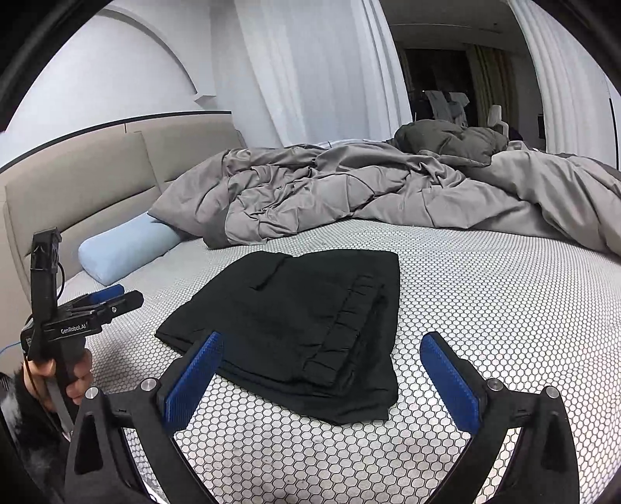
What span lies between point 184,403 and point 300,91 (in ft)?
6.146

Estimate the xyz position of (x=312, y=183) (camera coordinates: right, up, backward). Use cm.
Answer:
(-2.9, 26.1, -71.5)

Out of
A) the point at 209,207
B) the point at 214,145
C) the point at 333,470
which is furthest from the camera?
the point at 214,145

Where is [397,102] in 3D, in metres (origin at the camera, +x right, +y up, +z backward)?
(0.501, 1.086, -1.230)

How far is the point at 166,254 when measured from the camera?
715 mm

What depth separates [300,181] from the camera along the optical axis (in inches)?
32.20

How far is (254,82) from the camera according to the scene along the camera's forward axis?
141.0 centimetres

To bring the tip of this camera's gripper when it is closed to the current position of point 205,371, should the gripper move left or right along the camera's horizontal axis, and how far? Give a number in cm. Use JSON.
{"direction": "left", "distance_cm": 5.1}

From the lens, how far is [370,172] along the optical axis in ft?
2.147

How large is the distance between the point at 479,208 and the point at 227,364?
0.589m

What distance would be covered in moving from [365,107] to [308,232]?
4.096 feet

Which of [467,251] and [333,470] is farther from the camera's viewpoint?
[467,251]

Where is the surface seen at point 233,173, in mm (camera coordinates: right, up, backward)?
(-347, 372, -847)

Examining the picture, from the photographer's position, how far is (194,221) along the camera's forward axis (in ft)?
2.491

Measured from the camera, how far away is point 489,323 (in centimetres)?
23.4

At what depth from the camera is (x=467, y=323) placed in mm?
247

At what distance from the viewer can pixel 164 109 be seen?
1.092 meters

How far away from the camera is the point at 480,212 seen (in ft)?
1.522

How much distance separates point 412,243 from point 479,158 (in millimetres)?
332

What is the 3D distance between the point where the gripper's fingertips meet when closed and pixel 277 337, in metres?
0.136

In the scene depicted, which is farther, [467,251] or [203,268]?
[203,268]

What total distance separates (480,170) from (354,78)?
4.194ft

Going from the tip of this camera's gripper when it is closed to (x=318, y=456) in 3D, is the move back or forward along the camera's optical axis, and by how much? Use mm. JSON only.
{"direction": "forward", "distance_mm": 30}

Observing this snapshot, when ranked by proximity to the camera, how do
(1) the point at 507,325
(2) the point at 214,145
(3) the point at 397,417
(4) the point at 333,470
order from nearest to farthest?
(4) the point at 333,470 → (3) the point at 397,417 → (1) the point at 507,325 → (2) the point at 214,145

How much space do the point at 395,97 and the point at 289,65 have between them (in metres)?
0.808

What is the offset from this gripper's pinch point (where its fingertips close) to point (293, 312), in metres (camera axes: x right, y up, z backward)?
(-0.034, -0.016, -0.145)

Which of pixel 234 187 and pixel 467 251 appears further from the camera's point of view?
pixel 234 187
